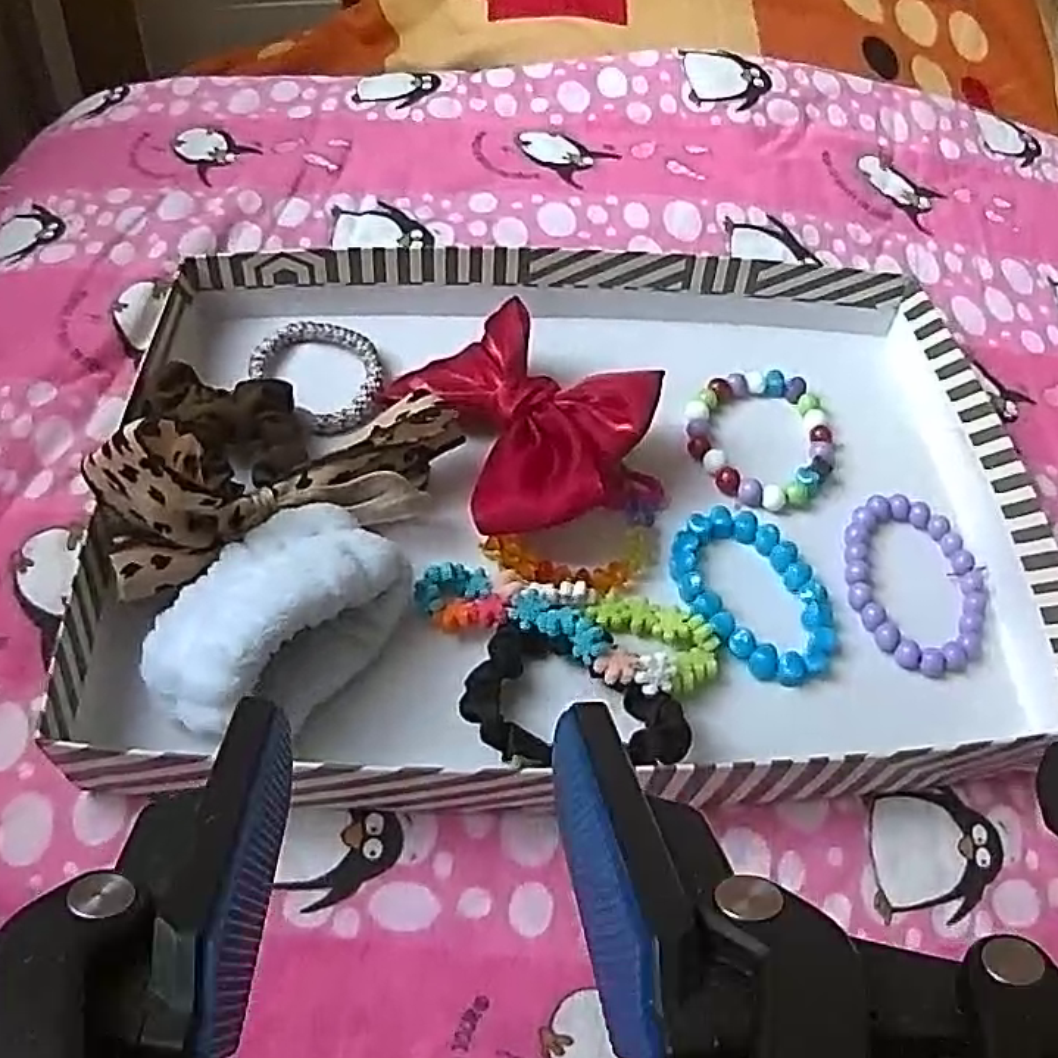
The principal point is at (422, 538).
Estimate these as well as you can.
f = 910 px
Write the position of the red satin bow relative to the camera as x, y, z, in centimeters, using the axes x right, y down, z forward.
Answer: (4.6, -1.7, 30.0)
